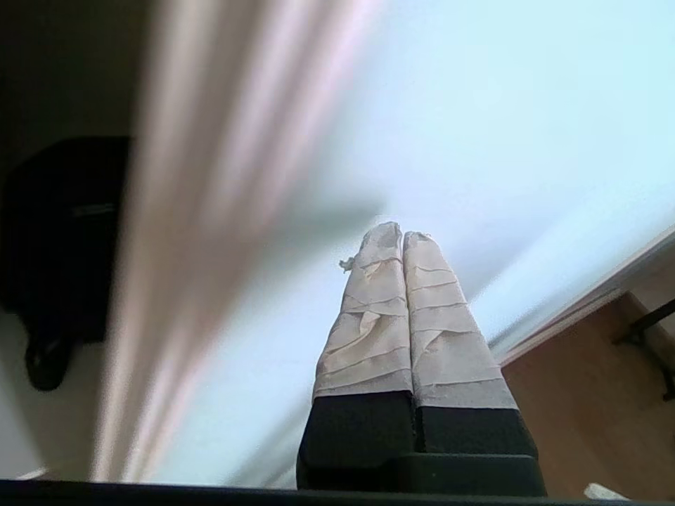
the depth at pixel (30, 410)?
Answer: 18.8 inches
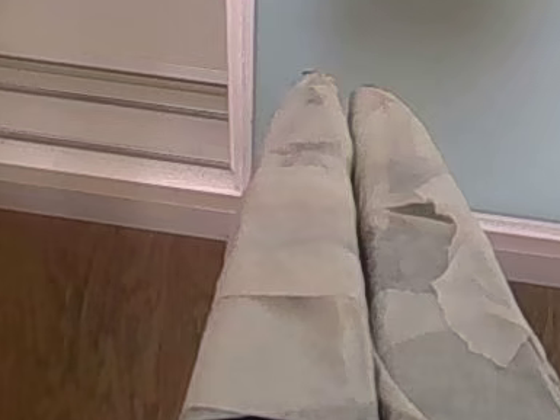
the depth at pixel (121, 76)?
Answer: 29.7 inches
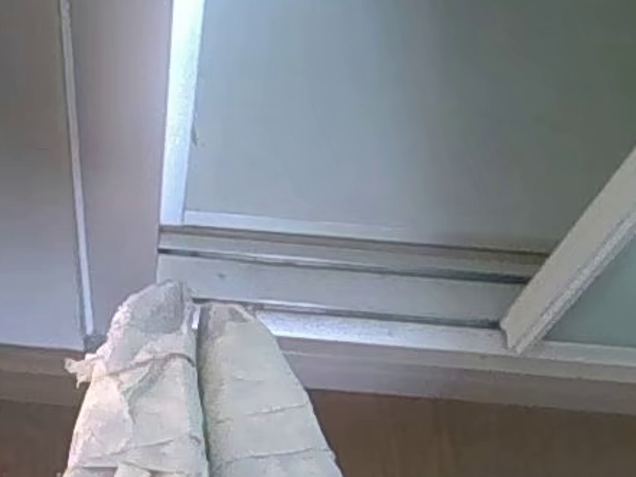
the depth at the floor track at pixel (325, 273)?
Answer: 31.2 inches
